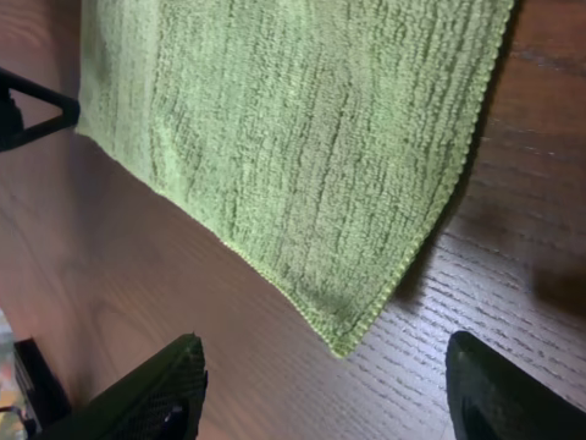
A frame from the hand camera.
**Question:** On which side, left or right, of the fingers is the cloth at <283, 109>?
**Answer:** Confirmed: left.

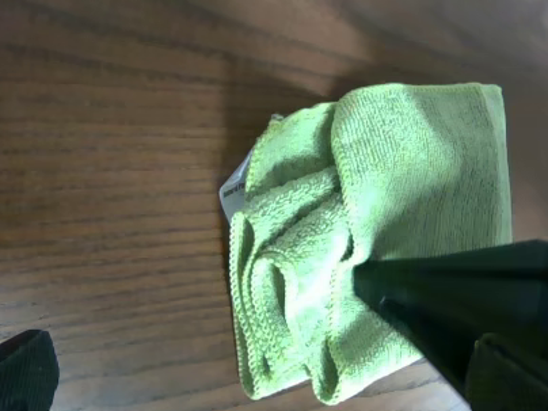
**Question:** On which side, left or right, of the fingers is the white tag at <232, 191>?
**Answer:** Confirmed: left.

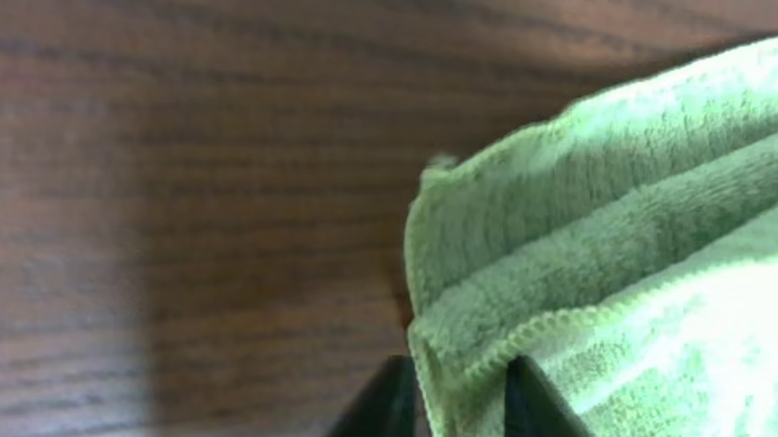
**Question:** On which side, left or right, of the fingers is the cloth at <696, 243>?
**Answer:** Confirmed: right.

